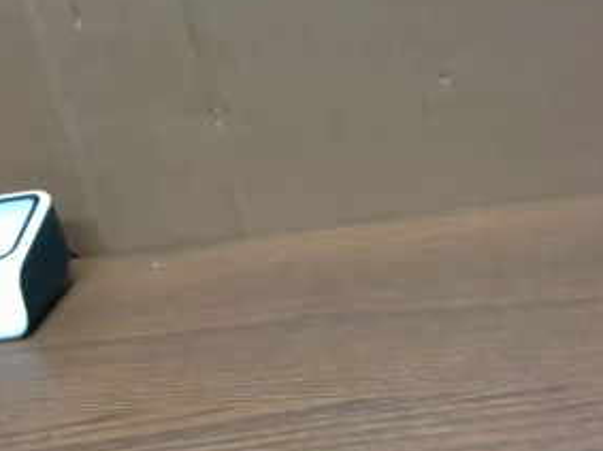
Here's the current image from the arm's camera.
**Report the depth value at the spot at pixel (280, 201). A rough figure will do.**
The spot at pixel (280, 201) sits about 64cm away.

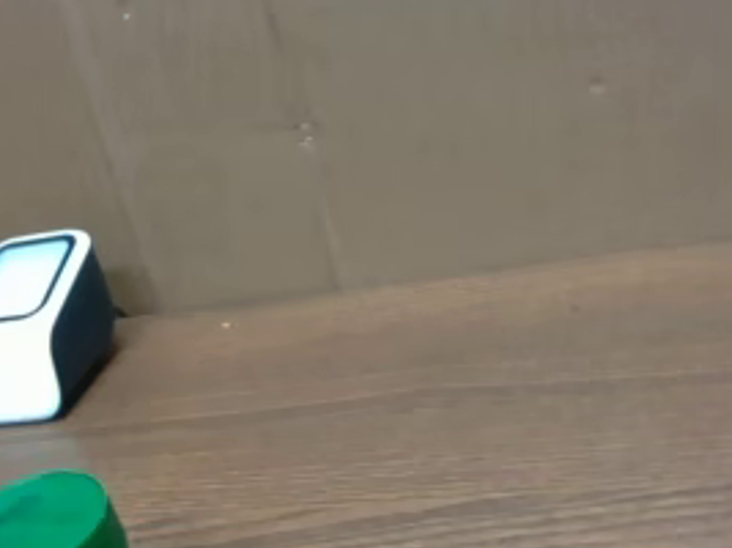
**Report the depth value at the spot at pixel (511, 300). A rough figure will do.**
The spot at pixel (511, 300) sits about 58cm away.

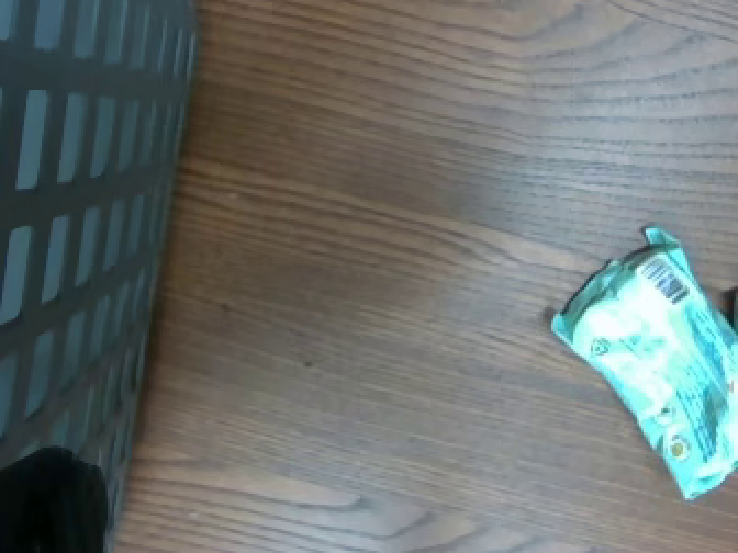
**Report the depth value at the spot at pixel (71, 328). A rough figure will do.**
The spot at pixel (71, 328) sits about 25cm away.

